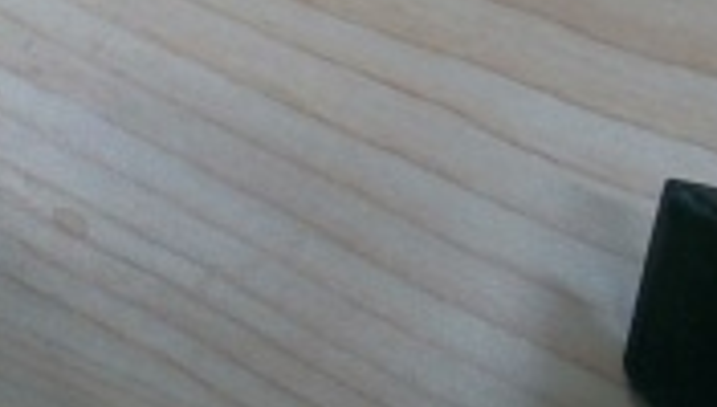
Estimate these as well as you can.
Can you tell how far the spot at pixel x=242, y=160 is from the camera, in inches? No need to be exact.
Somewhere near 4 in.
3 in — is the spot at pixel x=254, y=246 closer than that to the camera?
Nope
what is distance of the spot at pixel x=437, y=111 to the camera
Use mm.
It's roughly 120 mm from the lens.
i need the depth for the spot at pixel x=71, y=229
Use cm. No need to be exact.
Roughly 10 cm.
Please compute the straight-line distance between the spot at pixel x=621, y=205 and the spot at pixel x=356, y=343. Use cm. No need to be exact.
4 cm
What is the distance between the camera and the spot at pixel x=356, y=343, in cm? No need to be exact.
10 cm or so.
